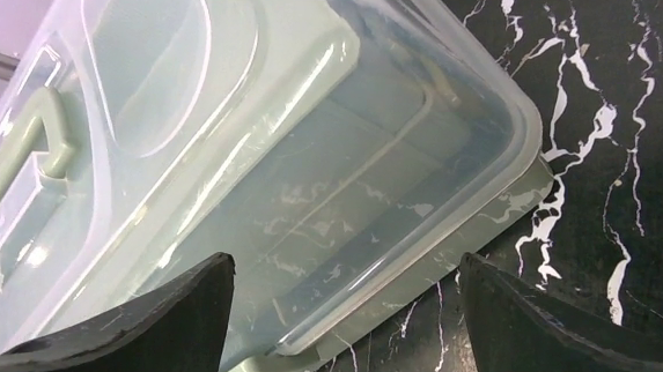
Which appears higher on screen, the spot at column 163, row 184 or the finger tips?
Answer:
the spot at column 163, row 184
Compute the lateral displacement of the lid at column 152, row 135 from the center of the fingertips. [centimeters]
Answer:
left: 6.8
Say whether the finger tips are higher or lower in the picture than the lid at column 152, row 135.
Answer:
lower
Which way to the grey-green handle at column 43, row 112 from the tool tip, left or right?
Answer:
left
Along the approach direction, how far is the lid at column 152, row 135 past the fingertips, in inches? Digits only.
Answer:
1.5
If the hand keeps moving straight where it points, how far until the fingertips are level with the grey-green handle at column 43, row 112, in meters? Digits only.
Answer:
0.097
